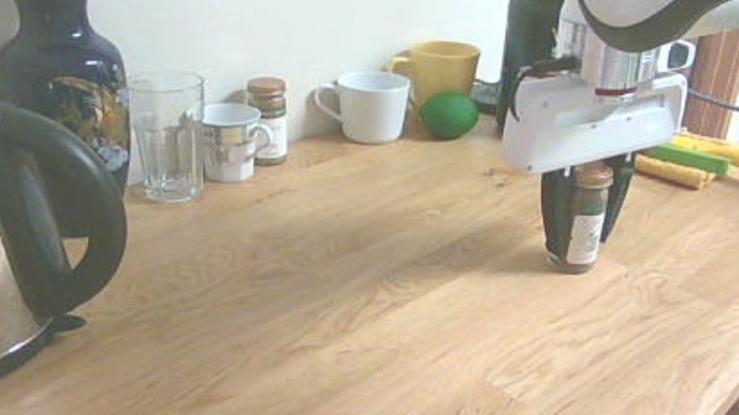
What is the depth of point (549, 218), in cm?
67.6
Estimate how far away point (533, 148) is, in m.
0.602
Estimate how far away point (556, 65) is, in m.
0.599
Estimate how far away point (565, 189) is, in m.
0.652
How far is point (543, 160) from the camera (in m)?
0.614
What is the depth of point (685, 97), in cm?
67.2
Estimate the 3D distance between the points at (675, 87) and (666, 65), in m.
0.049
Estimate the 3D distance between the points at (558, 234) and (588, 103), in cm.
13.1
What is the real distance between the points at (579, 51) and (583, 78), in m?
0.023
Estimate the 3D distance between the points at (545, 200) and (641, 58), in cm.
15.7
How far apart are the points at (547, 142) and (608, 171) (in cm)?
12.2
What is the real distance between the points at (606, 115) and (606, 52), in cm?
6.8
